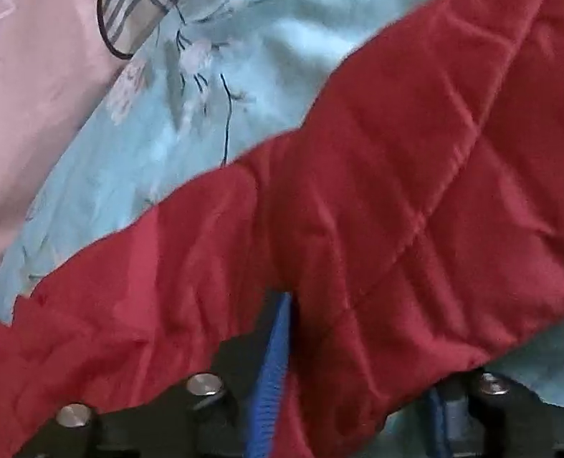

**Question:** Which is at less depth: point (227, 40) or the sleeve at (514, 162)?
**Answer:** sleeve at (514, 162)

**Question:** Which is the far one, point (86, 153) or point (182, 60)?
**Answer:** point (86, 153)

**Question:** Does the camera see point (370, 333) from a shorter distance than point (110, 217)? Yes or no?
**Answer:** yes

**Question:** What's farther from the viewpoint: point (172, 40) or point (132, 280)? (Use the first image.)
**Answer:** point (172, 40)

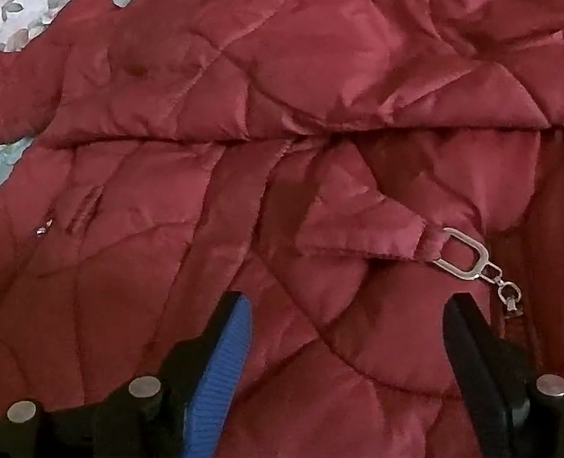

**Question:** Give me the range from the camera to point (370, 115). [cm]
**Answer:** 18.9

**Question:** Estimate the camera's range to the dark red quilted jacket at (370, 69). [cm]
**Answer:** 19.9

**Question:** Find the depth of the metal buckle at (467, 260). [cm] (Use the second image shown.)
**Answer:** 15.2

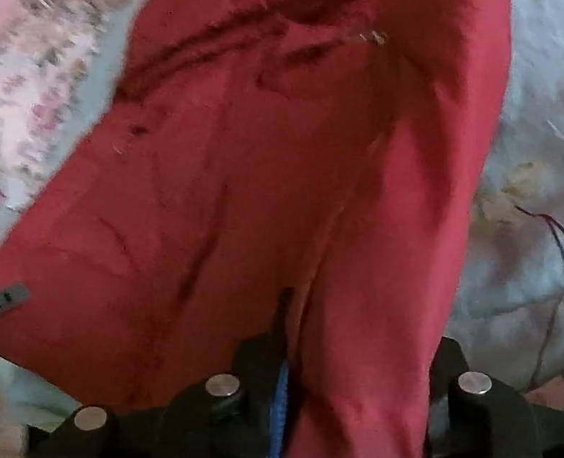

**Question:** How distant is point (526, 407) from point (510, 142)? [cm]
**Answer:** 14.8

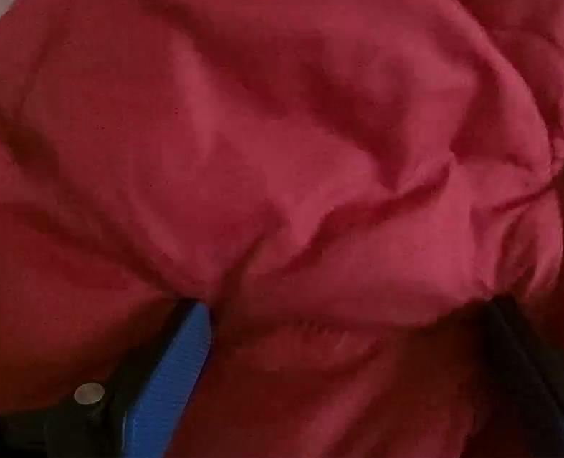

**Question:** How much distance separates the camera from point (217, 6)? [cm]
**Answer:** 10.0

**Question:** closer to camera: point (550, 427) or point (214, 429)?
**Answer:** point (550, 427)

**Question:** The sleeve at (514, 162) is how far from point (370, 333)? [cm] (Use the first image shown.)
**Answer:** 5.0

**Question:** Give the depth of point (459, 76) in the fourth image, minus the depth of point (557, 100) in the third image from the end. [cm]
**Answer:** -5.5

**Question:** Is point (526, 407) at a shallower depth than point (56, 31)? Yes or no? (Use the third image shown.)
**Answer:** yes

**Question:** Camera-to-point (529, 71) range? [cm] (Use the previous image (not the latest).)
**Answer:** 19.3

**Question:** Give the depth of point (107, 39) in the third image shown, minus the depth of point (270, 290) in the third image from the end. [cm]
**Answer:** 58.2

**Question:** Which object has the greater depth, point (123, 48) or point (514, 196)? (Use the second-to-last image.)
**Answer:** point (123, 48)

